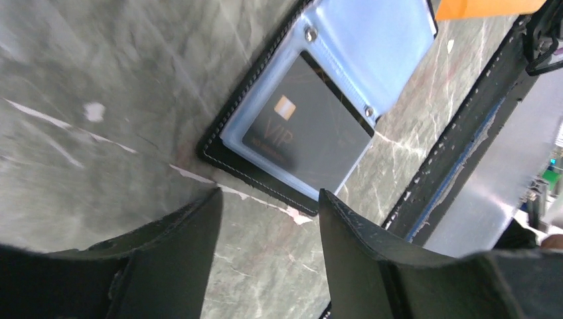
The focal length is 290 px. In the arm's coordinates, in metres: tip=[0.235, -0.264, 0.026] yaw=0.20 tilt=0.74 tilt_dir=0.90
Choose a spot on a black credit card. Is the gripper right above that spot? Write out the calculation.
Black credit card: pixel (307, 130)
Where the gripper would land: (256, 184)
Offset right in the image ~ 0.030 m
Offset up in the image ~ 0.027 m
Image right, in the arm's axes = (cos(yaw), sin(yaw)) = (cos(0.20), sin(0.20)) = (0.980, 0.199)
Image up, in the arm's axes = (-sin(yaw), cos(yaw)) = (-0.199, 0.980)
Move = offset right * image right + offset up * image up = 0.030 * (0.980, 0.199) + 0.027 * (-0.199, 0.980) = (0.024, 0.032) m
New position = tip + move = (0.235, -0.264) + (0.024, 0.032) = (0.259, -0.232) m
Distance to move = sqrt(0.024**2 + 0.032**2) = 0.040 m
Lined up (within 0.02 m)? 0.040 >= 0.02, so no
